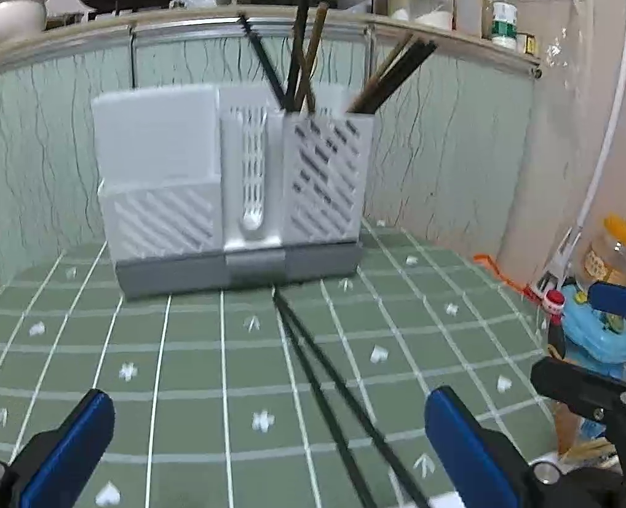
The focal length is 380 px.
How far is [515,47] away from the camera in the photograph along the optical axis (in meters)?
0.733

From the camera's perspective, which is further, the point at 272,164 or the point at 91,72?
the point at 91,72

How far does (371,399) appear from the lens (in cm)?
25.0

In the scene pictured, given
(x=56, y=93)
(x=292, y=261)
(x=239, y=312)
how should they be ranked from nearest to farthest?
(x=239, y=312), (x=292, y=261), (x=56, y=93)

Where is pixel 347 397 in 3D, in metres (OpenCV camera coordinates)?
(0.025, 0.098, 0.247)

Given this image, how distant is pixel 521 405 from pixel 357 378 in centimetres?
13.8

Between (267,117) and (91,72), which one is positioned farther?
(91,72)

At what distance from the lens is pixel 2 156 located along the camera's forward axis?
58.9cm

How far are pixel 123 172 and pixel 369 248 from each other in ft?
0.954

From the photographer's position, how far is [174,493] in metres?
0.171

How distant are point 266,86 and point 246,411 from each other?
11.66 inches

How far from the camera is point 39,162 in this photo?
623 mm

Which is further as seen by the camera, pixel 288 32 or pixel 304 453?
pixel 288 32

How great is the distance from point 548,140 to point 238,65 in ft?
2.319

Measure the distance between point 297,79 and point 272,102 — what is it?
89 millimetres

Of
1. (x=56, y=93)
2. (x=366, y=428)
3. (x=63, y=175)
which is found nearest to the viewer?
(x=366, y=428)

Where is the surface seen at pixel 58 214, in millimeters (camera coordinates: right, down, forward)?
(-548, -101, 686)

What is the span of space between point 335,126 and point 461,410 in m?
0.265

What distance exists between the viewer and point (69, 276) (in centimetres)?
34.4

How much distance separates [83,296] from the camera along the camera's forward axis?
0.317m

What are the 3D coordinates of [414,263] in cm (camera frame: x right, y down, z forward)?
(11.9, 1.0, 43.3)

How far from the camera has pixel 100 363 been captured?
24.7cm

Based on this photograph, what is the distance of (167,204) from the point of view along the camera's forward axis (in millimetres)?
296
